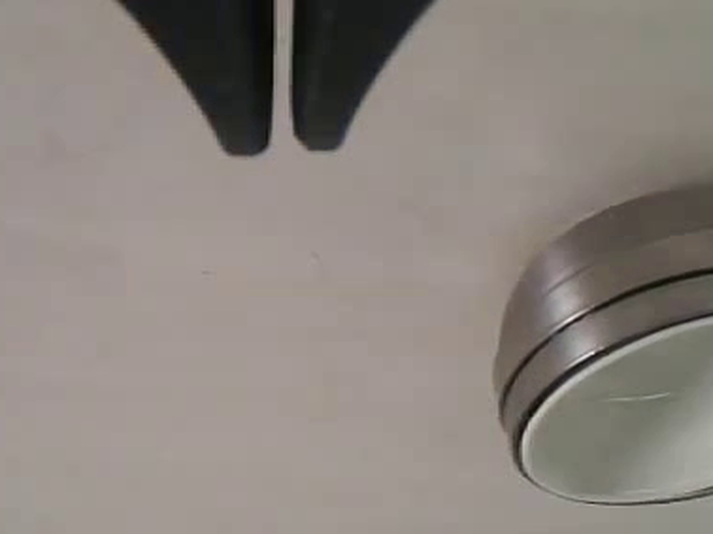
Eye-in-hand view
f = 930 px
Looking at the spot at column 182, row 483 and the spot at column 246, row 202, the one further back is the spot at column 182, row 483.
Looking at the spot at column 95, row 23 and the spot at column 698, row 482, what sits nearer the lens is the spot at column 95, row 23.
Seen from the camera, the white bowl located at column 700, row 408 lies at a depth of 41.5 cm.
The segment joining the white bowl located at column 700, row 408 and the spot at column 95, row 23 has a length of 29.4 cm.
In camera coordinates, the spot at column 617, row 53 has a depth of 33.2 cm.
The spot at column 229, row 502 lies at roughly 55.4 cm from the camera.
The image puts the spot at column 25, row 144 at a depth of 32.9 cm.
